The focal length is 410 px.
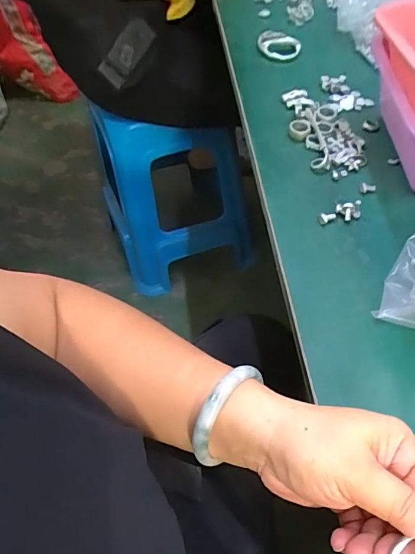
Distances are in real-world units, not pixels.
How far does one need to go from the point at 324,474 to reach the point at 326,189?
1.202ft

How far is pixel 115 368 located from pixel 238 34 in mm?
594

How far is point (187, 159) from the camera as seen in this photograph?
1394 mm

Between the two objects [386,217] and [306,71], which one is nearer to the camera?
[386,217]

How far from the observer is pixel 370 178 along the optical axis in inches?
19.50

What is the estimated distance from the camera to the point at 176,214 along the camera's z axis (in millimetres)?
1622

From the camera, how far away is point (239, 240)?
48.82 inches

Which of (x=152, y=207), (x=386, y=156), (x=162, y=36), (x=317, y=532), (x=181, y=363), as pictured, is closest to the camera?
(x=181, y=363)

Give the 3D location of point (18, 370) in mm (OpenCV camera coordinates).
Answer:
(-88, 48, 212)

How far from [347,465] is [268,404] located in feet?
0.193

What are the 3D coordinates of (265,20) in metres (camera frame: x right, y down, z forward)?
(0.103, -0.376, 0.755)

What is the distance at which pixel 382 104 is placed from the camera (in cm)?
58.5

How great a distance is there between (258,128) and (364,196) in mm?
161

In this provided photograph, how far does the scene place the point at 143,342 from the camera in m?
0.281

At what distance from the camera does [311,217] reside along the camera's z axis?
45.9cm

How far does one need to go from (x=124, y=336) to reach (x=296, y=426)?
0.441 ft

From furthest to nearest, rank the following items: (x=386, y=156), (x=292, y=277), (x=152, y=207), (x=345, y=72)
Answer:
(x=152, y=207)
(x=345, y=72)
(x=386, y=156)
(x=292, y=277)

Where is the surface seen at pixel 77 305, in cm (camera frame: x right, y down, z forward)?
(-8.6, 2.5, 31.1)

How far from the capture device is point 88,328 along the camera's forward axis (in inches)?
11.47

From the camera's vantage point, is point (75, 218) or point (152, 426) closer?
point (152, 426)

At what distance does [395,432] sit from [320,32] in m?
0.690

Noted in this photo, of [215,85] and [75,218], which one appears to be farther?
[75,218]

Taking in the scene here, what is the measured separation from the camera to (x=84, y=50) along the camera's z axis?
3.042 ft
